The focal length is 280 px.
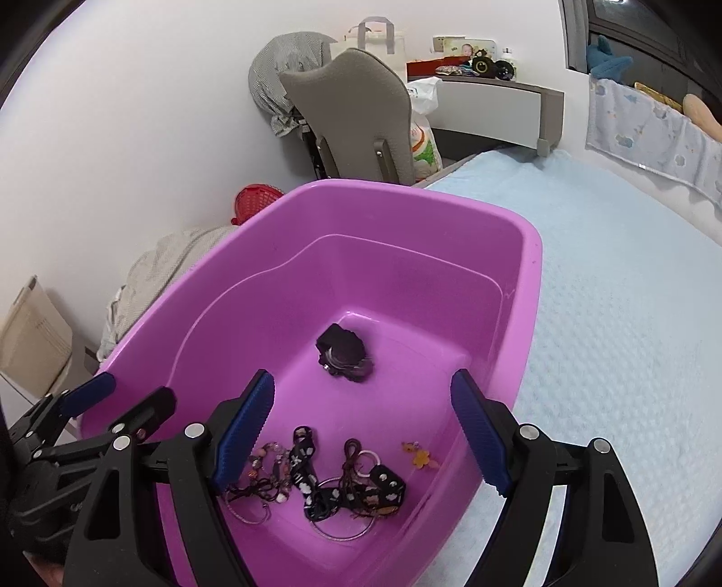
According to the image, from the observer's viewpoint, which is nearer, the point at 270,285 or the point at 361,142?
the point at 270,285

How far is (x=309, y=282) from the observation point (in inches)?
12.99

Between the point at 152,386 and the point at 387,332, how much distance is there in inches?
11.12

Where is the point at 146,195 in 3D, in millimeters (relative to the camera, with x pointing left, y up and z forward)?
(824, 428, 749)

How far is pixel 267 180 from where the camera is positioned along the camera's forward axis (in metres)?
1.109

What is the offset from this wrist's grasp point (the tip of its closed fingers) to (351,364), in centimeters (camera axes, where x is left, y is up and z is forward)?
(1.5, -2.8, 18.6)

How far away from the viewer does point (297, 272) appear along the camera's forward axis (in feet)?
1.018

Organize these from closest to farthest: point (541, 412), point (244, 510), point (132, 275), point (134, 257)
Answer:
1. point (244, 510)
2. point (541, 412)
3. point (132, 275)
4. point (134, 257)

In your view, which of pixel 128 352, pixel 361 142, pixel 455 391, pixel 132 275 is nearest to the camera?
pixel 455 391

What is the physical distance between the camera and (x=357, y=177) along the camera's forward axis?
0.841 metres

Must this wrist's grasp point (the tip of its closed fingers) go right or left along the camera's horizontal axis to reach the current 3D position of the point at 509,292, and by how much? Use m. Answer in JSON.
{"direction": "right", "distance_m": 0.106}

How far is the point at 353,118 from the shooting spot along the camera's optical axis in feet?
2.030

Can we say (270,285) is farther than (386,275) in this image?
No

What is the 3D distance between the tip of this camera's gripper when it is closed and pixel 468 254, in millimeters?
167

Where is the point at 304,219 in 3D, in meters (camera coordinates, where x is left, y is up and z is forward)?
(0.064, 0.099, 0.292)

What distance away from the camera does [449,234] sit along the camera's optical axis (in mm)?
237

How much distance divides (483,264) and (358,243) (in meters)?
0.142

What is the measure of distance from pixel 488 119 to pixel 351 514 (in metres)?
0.963

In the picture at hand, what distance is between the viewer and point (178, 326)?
0.682 ft

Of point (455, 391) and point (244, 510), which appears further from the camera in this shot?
point (244, 510)

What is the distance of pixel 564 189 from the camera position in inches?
21.86

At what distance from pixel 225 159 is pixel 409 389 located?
44.22 inches

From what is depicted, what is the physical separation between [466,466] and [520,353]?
2.35 inches

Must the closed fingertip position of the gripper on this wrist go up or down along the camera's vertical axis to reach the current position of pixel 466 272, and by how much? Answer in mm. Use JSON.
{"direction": "up", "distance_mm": 71}

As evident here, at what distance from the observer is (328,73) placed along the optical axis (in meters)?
0.492

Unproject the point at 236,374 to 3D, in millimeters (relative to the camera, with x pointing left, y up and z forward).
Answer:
(138, -72, 276)

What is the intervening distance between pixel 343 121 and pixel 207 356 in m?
0.712
